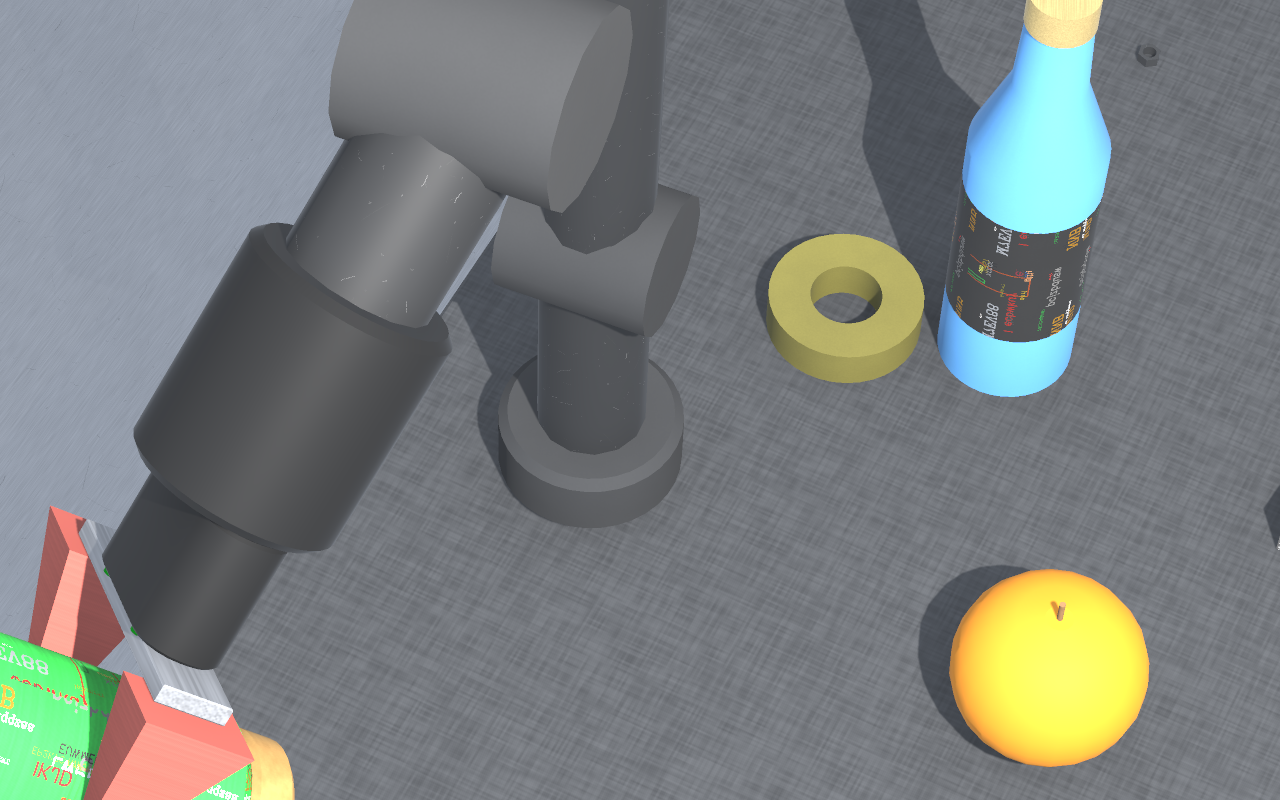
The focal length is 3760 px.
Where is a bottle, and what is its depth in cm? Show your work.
Position in the image: (1027, 210)
Edge pixels: (960, 183), (1100, 206)
Size in the image = sqrt((1100 - 960)^2 + (206 - 183)^2) = 142 px
Physical size ≈ 5.9 cm
Depth = focal length * physical size / size in the image = 3760 * 5.9 / 142 = 156.2 cm
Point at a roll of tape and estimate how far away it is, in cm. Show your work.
Position in the image: (838, 341)
Edge pixels: (768, 301), (922, 315)
Size in the image = sqrt((922 - 768)^2 + (315 - 301)^2) = 155 px
Physical size ≈ 6.8 cm
Depth = focal length * physical size / size in the image = 3760 * 6.8 / 155 = 165.0 cm
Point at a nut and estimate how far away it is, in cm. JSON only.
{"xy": [1151, 51], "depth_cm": 178.0}
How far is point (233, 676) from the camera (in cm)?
156.4
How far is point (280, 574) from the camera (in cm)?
159.4
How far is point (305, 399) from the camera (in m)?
1.040
